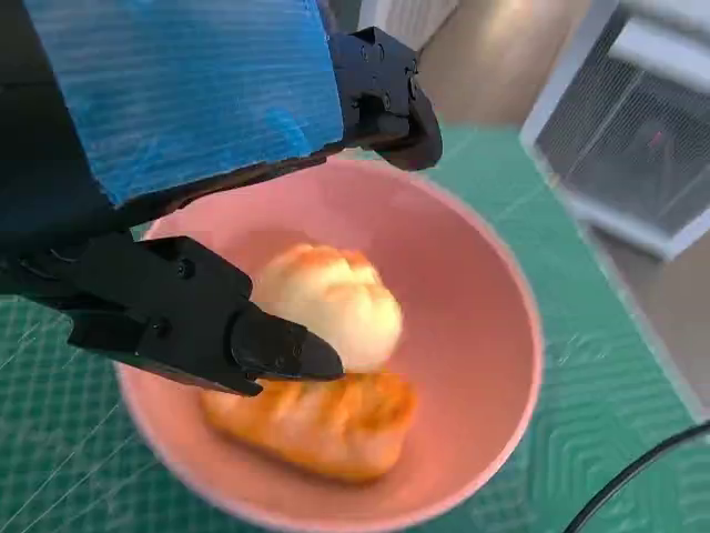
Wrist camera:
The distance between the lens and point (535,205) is 418 mm.
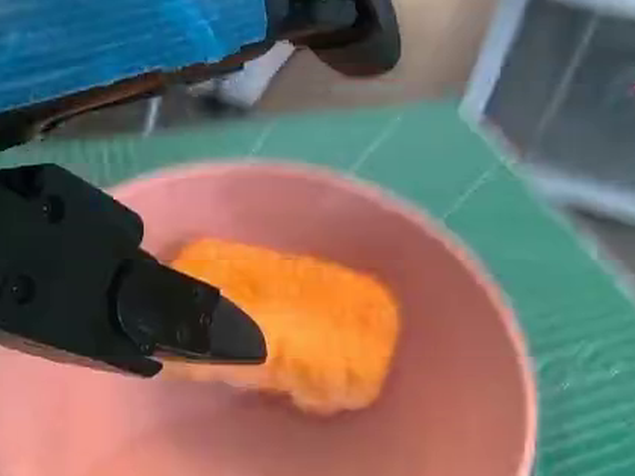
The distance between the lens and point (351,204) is 299 mm.
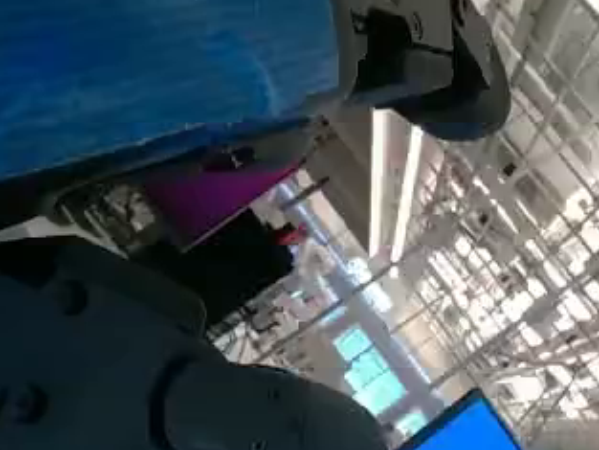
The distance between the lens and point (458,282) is 6011 mm.
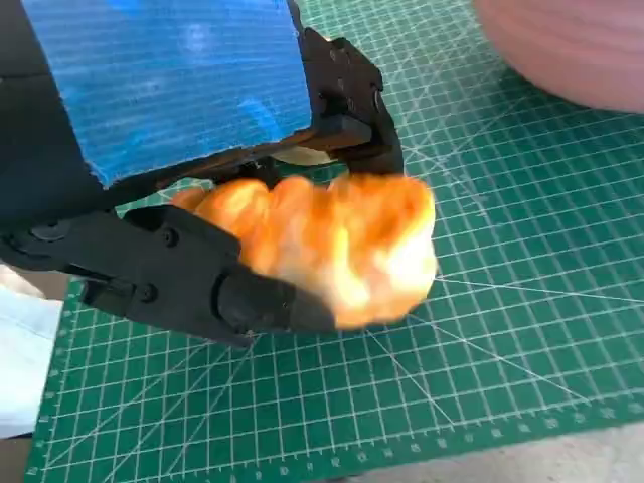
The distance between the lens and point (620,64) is 156 mm.
